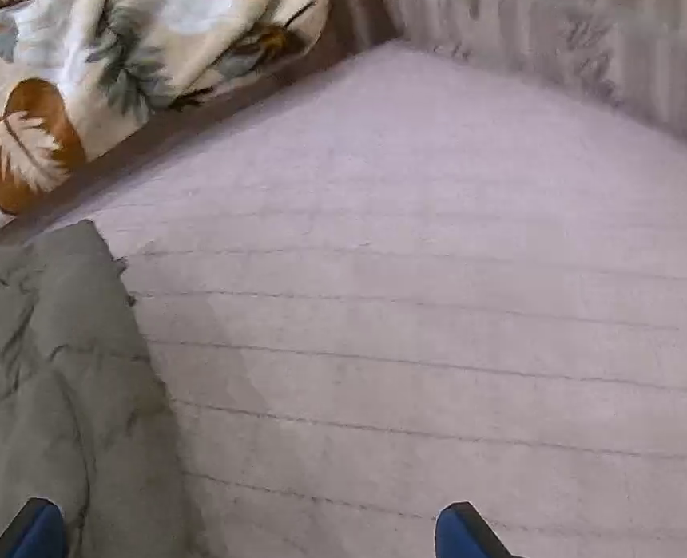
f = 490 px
**Question:** In terms of distance from the camera, does point column 200, row 21 exceed point column 610, row 373?
**Answer:** Yes

**Question:** Is point column 462, row 238 less than 5 inches out from the lens?
**Answer:** No

**Question:** Please compute the straight-line distance between point column 610, row 373 and point column 212, row 441. Answer in inches. Leave out the unit.
**Answer:** 7.3

